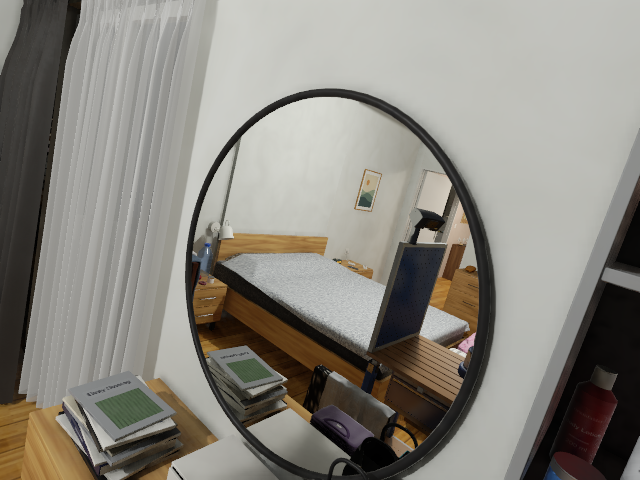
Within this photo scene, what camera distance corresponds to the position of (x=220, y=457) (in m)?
1.07

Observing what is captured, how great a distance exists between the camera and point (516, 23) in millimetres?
736

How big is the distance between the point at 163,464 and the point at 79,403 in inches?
11.77

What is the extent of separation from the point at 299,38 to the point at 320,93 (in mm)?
212

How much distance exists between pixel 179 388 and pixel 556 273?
128.5 centimetres

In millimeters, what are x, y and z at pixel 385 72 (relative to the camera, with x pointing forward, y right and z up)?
(912, 153, 392)

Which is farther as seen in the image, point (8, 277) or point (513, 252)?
point (8, 277)

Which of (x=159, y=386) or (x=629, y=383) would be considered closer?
(x=629, y=383)

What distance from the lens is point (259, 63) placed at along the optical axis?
1190mm

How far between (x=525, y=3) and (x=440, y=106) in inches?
8.91

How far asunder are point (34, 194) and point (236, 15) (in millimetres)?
1454

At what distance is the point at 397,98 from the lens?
89.1cm

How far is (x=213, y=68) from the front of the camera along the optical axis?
1.34 metres

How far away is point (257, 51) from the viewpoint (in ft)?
3.93

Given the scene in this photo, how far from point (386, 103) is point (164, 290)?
43.29 inches

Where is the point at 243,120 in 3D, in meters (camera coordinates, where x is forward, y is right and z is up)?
(1.232, -0.242, 0.377)

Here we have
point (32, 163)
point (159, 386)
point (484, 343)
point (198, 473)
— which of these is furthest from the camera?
point (32, 163)

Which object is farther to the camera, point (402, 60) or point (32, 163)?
point (32, 163)

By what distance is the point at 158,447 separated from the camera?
112.6 cm

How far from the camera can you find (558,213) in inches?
27.04

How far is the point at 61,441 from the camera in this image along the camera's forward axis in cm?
111.5

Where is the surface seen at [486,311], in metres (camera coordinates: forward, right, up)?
(0.736, 0.314, -0.135)

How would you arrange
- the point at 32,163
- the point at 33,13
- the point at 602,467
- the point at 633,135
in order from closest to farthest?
the point at 602,467, the point at 633,135, the point at 32,163, the point at 33,13
